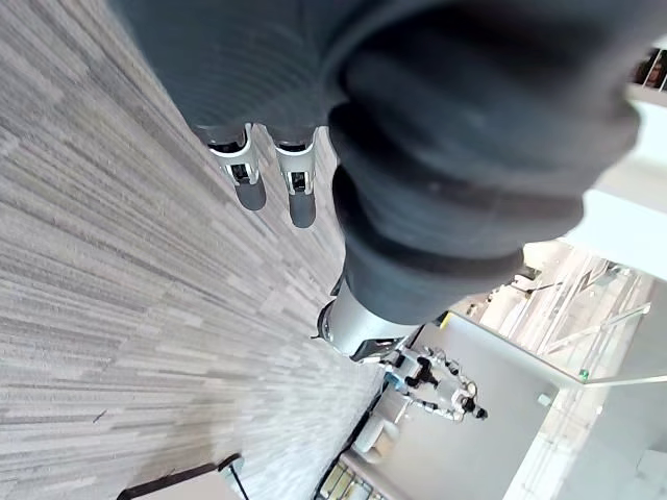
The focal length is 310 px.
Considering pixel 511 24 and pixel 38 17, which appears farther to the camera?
pixel 38 17

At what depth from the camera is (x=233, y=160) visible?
16.7 cm

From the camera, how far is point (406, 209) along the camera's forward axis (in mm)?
64

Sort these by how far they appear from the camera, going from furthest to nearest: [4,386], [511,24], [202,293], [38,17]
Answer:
[202,293]
[4,386]
[38,17]
[511,24]

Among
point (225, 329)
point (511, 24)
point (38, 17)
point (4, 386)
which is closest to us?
point (511, 24)

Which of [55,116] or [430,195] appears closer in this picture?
[430,195]

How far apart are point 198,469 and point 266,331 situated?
76.1 centimetres

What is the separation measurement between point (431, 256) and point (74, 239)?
2.630ft

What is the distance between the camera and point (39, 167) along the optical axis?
1.776 ft

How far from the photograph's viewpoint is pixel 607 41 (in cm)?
4.5

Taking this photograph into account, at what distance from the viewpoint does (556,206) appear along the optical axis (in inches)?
2.63

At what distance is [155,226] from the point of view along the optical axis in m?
0.771

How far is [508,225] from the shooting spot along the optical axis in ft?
0.223

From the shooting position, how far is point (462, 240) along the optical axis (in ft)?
0.232

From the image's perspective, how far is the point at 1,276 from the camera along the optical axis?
22.56 inches

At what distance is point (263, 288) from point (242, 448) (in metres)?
1.234

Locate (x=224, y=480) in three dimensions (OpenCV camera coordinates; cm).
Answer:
(-57.4, 105.5, 154.4)

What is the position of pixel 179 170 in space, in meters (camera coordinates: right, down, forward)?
(-0.387, -0.220, 0.750)

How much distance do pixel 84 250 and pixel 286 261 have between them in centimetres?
71.9

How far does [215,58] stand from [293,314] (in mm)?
1584

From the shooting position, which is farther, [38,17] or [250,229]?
[250,229]

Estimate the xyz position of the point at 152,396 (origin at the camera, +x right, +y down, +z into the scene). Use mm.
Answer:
(-633, 443, 1057)

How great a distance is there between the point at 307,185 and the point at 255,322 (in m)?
1.301
